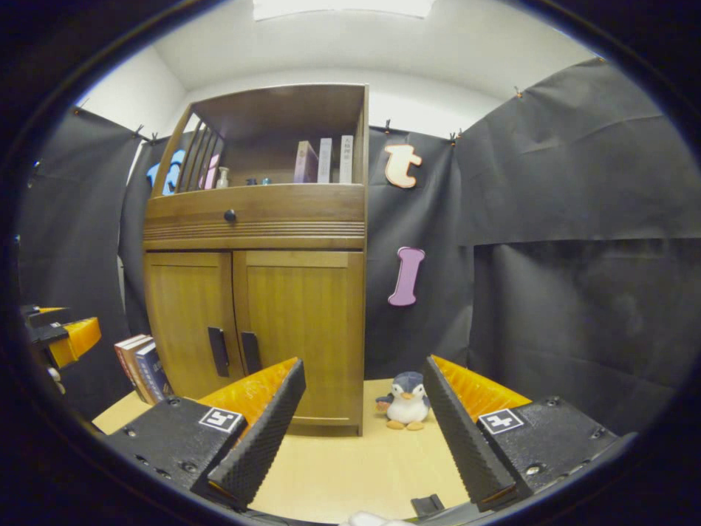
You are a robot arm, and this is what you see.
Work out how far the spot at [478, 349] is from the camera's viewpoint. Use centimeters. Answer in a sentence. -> In this image, the depth of the spot at [478, 349] is roughly 90.2 cm.
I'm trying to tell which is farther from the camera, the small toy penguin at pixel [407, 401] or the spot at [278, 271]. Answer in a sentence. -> Comparing how far the small toy penguin at pixel [407, 401] and the spot at [278, 271] are from the camera, the farther is the small toy penguin at pixel [407, 401].
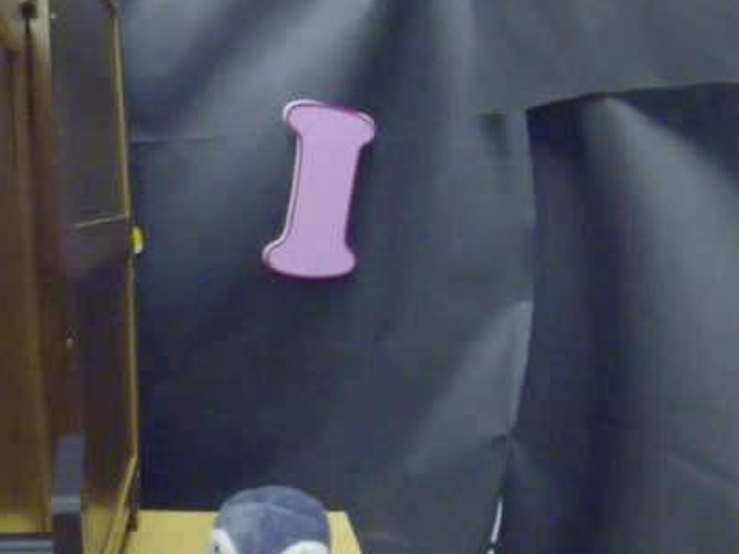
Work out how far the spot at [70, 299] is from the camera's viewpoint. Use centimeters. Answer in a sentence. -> In this image, the depth of the spot at [70, 299] is roughly 28.8 cm.
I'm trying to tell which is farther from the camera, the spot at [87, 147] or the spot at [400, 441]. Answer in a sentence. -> Comparing how far the spot at [87, 147] and the spot at [400, 441] are from the camera, the farther is the spot at [400, 441].
